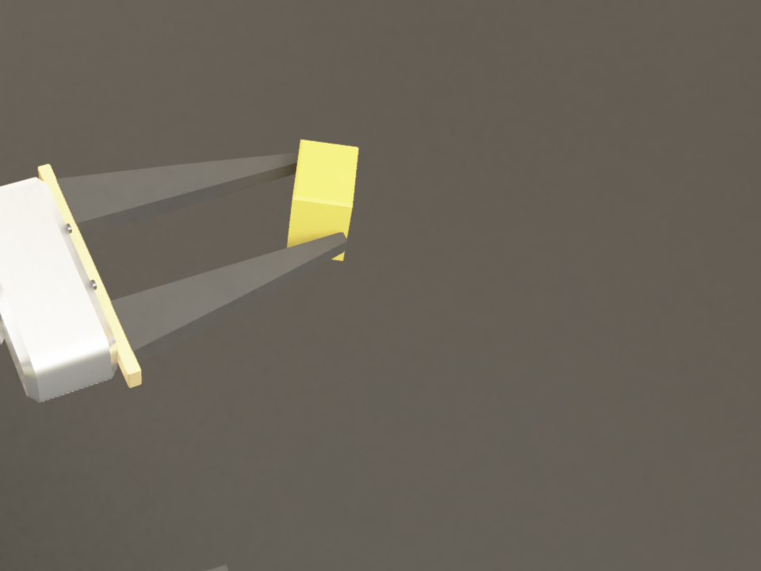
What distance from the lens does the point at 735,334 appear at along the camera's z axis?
2.079 meters

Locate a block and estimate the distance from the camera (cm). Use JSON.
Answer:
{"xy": [322, 192], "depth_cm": 61.7}

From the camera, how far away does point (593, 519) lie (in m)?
1.831

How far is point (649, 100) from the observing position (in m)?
2.480

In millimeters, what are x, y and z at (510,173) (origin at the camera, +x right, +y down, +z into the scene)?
(233, -200, 2323)

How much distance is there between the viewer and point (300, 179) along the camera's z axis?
0.619m

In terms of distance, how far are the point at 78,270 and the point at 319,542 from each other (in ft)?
4.136

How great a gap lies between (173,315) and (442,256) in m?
1.601

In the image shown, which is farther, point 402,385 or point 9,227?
point 402,385

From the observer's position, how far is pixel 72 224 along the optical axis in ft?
1.994

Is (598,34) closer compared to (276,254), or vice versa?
(276,254)

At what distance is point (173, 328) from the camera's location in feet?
1.908

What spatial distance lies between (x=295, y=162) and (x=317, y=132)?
174.6 centimetres

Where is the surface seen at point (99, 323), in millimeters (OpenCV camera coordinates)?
(-122, 17, 565)

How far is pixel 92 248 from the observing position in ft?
7.070

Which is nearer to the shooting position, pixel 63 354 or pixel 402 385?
pixel 63 354

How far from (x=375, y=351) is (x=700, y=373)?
0.506 meters

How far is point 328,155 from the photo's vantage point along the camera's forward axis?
0.630 metres
